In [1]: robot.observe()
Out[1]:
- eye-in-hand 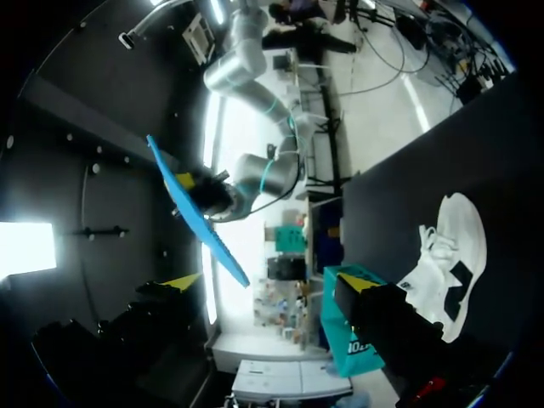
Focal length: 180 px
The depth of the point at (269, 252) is 3.22 m.
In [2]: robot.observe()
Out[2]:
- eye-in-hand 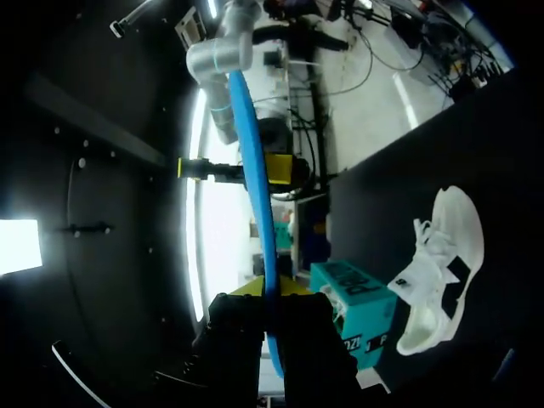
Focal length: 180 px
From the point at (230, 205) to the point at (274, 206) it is 0.79 m.
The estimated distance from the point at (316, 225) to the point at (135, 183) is 3.07 m.
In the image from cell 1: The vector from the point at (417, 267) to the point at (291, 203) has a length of 3.02 m.
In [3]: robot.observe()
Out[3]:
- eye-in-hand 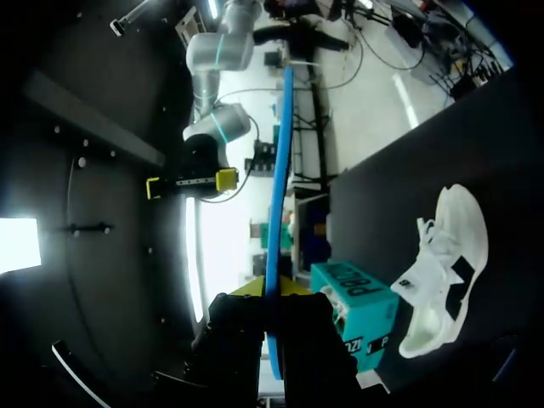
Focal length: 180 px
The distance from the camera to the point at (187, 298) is 3.08 m.
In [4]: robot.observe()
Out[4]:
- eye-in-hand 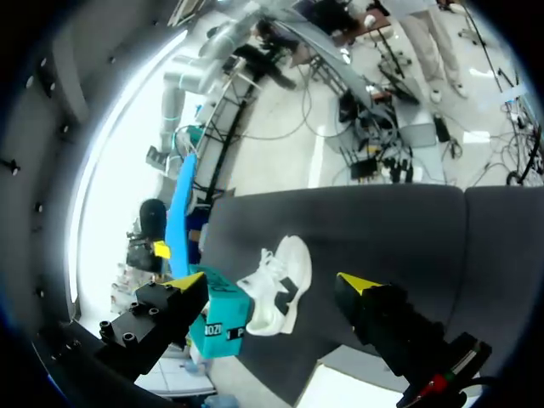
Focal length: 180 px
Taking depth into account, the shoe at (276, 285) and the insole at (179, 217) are 0.29 m apart.
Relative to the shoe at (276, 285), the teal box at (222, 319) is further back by 0.10 m.
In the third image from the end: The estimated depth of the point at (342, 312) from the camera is 0.50 m.
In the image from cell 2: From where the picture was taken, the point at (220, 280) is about 3.25 m away.
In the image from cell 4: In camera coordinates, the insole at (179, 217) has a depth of 0.24 m.
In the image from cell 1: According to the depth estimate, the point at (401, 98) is 1.08 m from the camera.
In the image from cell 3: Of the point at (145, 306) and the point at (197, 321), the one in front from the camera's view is the point at (145, 306).
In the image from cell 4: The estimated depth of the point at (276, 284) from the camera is 0.41 m.
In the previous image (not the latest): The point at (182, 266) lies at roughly 3.03 m from the camera.
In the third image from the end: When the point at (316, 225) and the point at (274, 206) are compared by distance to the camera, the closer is the point at (316, 225).
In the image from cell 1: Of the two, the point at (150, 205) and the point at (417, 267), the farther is the point at (150, 205).
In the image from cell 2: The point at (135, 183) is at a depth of 2.32 m.
